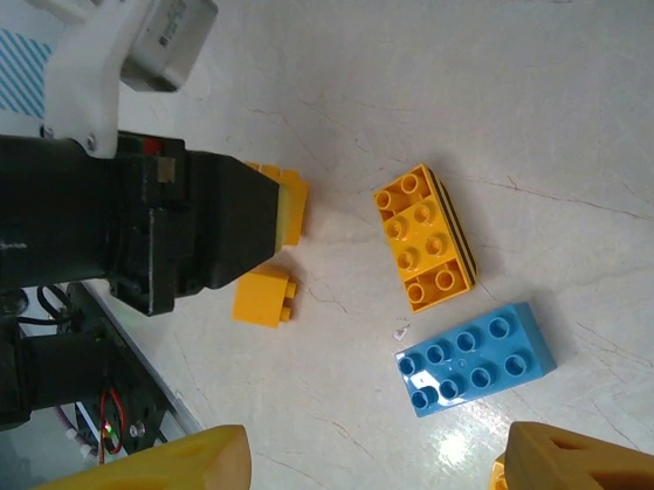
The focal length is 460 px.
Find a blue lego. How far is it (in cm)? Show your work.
Position in the image: (497, 351)
Edge pixels: (407, 390), (541, 333)
Apparent span = √((541 − 407)² + (390 − 333)²) = 146 px
Actual span ≈ 6.6 cm
Distance = focal length × actual span ÷ apparent span = 460 × 6.6 ÷ 146 = 20.8 cm
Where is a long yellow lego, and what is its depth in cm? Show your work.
Position in the image: (435, 262)
Edge pixels: (400, 177), (448, 297)
Apparent span = √((448 − 400)² + (297 − 177)²) = 129 px
Actual span ≈ 6.0 cm
Distance = focal length × actual span ÷ apparent span = 460 × 6.0 ÷ 129 = 21.4 cm
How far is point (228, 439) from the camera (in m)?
0.083
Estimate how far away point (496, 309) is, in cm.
19.1
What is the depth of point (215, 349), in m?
0.337
